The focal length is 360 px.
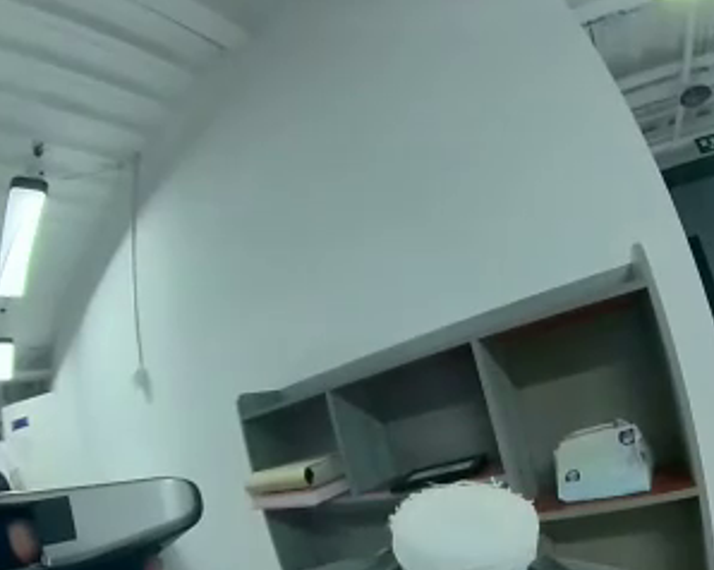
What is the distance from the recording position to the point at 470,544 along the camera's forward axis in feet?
0.264

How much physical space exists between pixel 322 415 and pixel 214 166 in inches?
39.04

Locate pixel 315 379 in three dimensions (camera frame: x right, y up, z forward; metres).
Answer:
(-0.101, -0.211, 0.829)

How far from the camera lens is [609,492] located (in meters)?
0.335

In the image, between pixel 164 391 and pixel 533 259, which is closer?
pixel 533 259

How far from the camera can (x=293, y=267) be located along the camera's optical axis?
0.946m

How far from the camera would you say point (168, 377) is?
1377 mm

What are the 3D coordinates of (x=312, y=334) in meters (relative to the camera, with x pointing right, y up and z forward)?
(-0.105, -0.111, 0.865)

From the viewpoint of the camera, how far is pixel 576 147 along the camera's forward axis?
0.552 meters

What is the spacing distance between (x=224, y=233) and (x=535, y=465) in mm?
1104

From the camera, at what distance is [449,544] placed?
8.3cm

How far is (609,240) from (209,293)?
1.132 meters

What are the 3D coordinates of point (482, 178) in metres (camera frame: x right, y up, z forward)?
(0.222, 0.206, 0.653)

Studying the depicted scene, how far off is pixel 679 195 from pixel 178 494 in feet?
13.394

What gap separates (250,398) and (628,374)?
2.618ft

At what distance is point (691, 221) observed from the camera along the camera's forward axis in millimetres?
2516

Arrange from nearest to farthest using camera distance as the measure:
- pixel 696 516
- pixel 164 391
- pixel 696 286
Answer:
pixel 696 516, pixel 696 286, pixel 164 391

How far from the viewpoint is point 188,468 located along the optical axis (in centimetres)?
123.4

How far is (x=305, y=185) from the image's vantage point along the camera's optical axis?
3.183 ft

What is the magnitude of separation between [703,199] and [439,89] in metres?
3.474

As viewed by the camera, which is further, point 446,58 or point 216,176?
point 216,176

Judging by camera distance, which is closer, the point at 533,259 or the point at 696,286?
the point at 696,286

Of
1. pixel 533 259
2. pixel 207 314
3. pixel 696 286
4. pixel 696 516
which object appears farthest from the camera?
pixel 207 314
